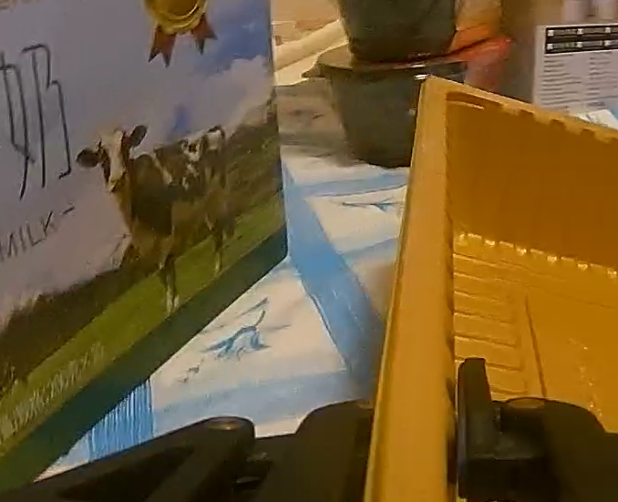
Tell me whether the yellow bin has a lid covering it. No, the yellow bin is open at the top.
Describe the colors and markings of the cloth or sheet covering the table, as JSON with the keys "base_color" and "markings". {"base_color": "white", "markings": "blue bands and small blue sketch-like drawings"}
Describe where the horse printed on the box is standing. The animal printed on the box is a cow, not a horse, and it is standing on green grass.
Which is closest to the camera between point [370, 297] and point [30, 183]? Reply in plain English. Checking point [370, 297] against point [30, 183], the one with less depth is point [30, 183].
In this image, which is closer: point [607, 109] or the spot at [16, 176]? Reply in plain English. In the depth comparison of point [607, 109] and the spot at [16, 176], the closer one is the spot at [16, 176].
